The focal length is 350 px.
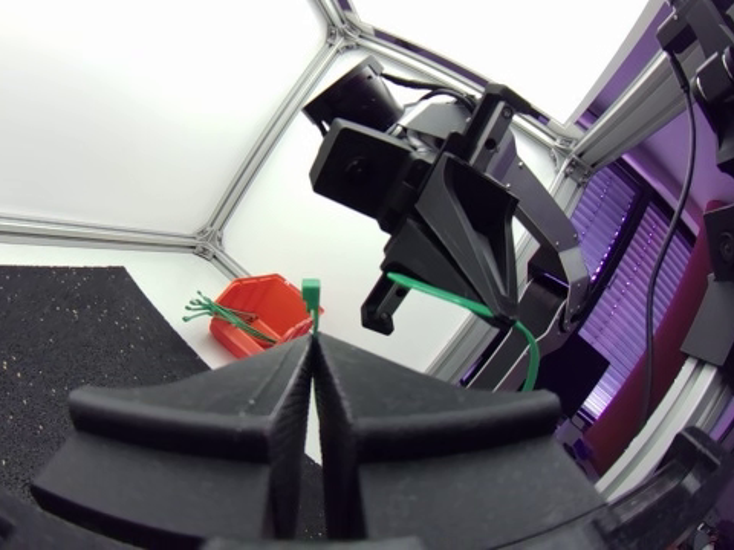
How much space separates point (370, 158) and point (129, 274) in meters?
0.58

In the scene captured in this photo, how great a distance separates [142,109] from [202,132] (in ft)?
0.62

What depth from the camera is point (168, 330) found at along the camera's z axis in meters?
0.51

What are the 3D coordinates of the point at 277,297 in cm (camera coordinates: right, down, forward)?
(-20.5, 5.3, 78.2)

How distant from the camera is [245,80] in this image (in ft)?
2.25

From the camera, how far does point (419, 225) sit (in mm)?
170

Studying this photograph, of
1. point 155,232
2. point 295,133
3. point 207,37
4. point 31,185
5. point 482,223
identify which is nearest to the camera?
point 482,223

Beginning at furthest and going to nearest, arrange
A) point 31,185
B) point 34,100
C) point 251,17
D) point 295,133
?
point 295,133 → point 251,17 → point 31,185 → point 34,100

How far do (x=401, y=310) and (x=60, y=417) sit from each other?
2.397 ft

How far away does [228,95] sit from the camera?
2.218 ft

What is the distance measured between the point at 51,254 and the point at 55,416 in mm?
357

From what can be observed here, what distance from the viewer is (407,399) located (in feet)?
0.17

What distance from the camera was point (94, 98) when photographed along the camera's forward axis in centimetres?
39.3

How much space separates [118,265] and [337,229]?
52.7 cm

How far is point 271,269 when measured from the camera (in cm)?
91.2

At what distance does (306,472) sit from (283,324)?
39.9 cm

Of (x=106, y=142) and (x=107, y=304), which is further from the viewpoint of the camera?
(x=106, y=142)

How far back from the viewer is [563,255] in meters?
0.35

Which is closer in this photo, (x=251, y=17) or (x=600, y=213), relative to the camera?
(x=251, y=17)

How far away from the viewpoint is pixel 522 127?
74.0 cm

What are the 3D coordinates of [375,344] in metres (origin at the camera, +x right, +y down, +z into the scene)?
(0.024, 0.174, 0.861)

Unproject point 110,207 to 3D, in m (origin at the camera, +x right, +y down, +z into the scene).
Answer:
(-0.536, -0.138, 0.576)

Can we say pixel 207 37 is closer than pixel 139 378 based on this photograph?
No
